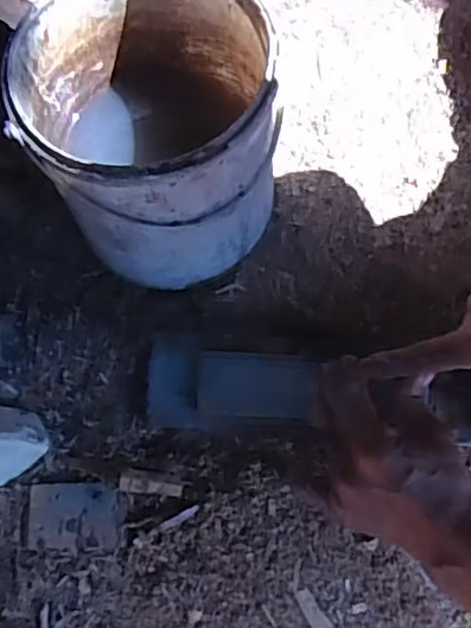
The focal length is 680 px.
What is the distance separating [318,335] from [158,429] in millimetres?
155

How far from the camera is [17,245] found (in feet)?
1.973

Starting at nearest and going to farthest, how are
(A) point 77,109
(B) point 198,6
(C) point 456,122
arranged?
(B) point 198,6
(A) point 77,109
(C) point 456,122

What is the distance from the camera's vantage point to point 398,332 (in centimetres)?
58.0

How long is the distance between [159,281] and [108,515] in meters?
0.193

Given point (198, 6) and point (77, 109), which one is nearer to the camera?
point (198, 6)

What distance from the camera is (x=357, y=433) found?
1.541 ft

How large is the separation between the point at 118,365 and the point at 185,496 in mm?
123

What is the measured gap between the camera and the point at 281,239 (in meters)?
0.605

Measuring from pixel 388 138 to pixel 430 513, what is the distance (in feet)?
1.161

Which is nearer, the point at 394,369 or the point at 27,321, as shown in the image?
the point at 394,369

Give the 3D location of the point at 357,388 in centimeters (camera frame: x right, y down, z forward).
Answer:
(8.7, 5.3, 48.9)

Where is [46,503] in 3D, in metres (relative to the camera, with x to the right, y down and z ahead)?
(-0.151, 0.152, 0.542)

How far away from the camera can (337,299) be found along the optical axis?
0.592m

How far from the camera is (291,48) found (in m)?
0.667

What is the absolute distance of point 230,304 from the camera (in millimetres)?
584

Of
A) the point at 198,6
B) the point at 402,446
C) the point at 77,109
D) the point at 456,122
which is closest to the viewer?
the point at 402,446

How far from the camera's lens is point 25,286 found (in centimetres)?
59.5

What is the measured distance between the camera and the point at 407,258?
609 millimetres

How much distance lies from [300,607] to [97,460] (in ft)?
0.640

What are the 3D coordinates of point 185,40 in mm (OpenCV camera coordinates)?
(-40, -217, 542)

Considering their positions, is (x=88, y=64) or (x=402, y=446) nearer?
(x=402, y=446)
